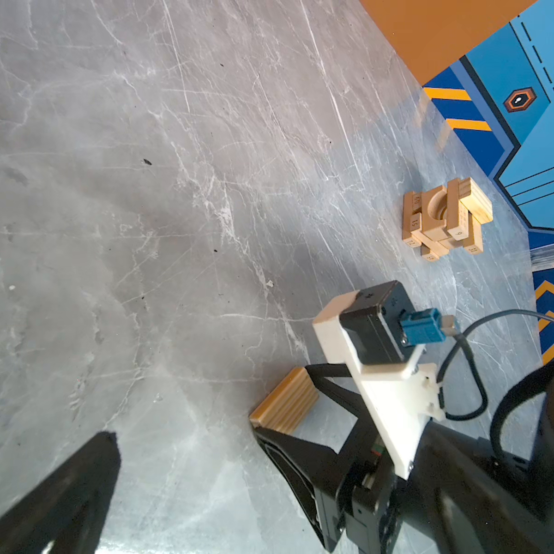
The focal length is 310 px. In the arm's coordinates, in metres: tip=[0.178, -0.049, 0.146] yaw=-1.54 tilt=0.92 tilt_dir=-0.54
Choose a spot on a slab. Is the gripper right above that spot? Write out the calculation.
Slab: at (285, 405)
Where the gripper would land: (141, 405)
Error right in the picture ≈ 0.106 m
Error up in the picture ≈ -0.006 m
Picture right, in the arm's axes = (cos(yaw), sin(yaw)) = (cos(-1.54), sin(-1.54)) = (0.031, -1.000)
Picture up, in the arm's axes = (-sin(yaw), cos(yaw)) = (1.000, 0.031)
Move = error right × picture right + error up × picture up = 0.106 × (0.031, -1.000) + (-0.006) × (1.000, 0.031) = (-0.003, -0.106) m
Target = tip + move = (0.178, -0.049) + (-0.003, -0.106) = (0.175, -0.155) m
Length of the move = √((-0.003)² + (-0.106)²) = 0.106 m
Lined up (within 0.02 m)? 0.106 ≥ 0.02, so no
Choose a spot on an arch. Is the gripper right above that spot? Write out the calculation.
Arch: at (446, 218)
Where the gripper would land: (141, 405)
Error right in the picture ≈ 0.352 m
Error up in the picture ≈ 0.194 m
Picture right, in the arm's axes = (cos(yaw), sin(yaw)) = (cos(-1.54), sin(-1.54)) = (0.031, -1.000)
Picture up, in the arm's axes = (-sin(yaw), cos(yaw)) = (1.000, 0.031)
Move = error right × picture right + error up × picture up = 0.352 × (0.031, -1.000) + 0.194 × (1.000, 0.031) = (0.205, -0.346) m
Target = tip + move = (0.178, -0.049) + (0.205, -0.346) = (0.383, -0.395) m
Length of the move = √(0.205² + (-0.346)²) = 0.402 m
Lined up (within 0.02 m)? 0.402 ≥ 0.02, so no
